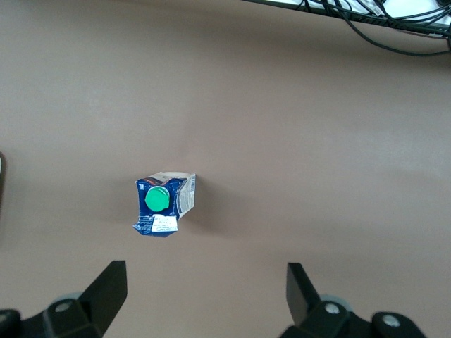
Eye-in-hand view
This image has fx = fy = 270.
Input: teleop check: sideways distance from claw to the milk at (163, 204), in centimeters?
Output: Roughly 7.2 centimeters left.
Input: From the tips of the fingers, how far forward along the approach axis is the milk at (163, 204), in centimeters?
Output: 20.2 centimeters forward.
